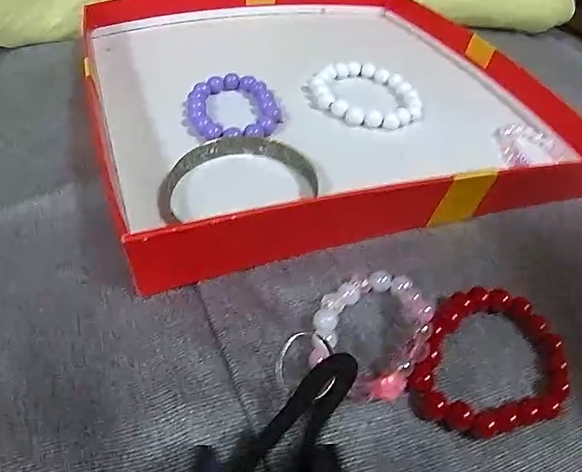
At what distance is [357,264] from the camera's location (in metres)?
0.174

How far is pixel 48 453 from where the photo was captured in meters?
0.111

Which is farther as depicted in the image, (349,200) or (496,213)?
(496,213)

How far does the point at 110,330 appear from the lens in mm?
144

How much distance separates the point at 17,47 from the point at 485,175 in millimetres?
371

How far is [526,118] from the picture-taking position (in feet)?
0.925

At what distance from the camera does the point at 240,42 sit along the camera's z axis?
306mm

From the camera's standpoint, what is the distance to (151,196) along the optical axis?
18.8 centimetres

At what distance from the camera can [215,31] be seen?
1.050ft

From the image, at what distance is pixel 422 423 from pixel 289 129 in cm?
15.2

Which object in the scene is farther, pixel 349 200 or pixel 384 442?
pixel 349 200

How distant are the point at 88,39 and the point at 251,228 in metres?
0.217

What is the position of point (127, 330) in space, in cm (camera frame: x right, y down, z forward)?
(-5.4, 3.0, 14.5)

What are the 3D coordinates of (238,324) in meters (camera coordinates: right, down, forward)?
(-0.017, 0.029, 0.151)

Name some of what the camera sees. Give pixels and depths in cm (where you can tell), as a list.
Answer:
- purple bead bracelet (232, 106)
- silver bangle (238, 178)
- red bead bracelet (490, 362)
- black hair tie (287, 448)
- pink bead bracelet (371, 330)
- red box (457, 196): 18.4 cm

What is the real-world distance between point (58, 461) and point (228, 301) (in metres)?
0.077

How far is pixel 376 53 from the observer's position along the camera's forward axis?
1.035 ft

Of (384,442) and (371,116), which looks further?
(371,116)
